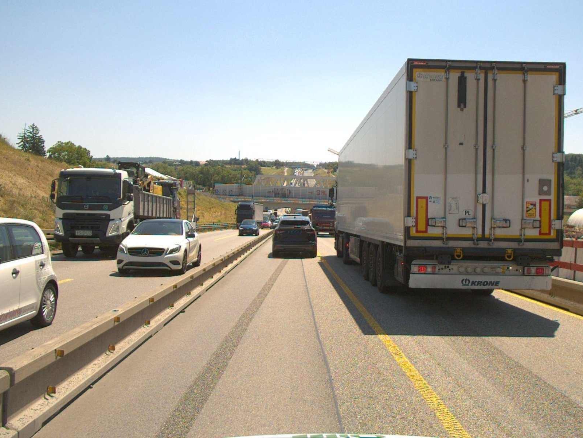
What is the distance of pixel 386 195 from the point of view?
37.9 ft

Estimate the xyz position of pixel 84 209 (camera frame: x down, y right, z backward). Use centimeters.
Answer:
(-33, -765, -2194)

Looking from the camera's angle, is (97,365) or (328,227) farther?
(328,227)

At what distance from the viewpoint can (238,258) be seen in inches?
766

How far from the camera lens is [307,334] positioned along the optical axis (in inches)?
307

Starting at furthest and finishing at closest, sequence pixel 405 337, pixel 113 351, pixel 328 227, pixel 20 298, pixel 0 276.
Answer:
pixel 328 227 > pixel 405 337 > pixel 20 298 > pixel 0 276 > pixel 113 351

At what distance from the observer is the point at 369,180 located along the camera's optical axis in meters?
14.2

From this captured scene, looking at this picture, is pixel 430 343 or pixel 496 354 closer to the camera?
pixel 496 354

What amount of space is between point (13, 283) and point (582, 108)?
27.6 feet

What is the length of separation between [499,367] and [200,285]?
6.77 metres

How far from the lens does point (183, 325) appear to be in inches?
328

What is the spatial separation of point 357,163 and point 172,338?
10.3 metres

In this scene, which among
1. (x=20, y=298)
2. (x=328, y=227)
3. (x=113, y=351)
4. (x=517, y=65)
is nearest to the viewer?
(x=113, y=351)

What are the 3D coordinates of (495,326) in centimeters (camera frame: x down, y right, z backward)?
(150, 299, -855)

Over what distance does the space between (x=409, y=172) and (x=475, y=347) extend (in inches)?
132

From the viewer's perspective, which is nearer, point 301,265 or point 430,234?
point 430,234

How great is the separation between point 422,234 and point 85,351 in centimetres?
540

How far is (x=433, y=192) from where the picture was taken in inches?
362

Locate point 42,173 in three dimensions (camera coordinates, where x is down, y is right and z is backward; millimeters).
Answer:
(-3352, -19402, -46482)

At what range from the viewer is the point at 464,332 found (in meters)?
8.11

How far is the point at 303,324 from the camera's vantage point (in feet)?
27.9

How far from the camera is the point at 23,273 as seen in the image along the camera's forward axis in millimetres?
7317

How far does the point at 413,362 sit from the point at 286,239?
55.0 ft
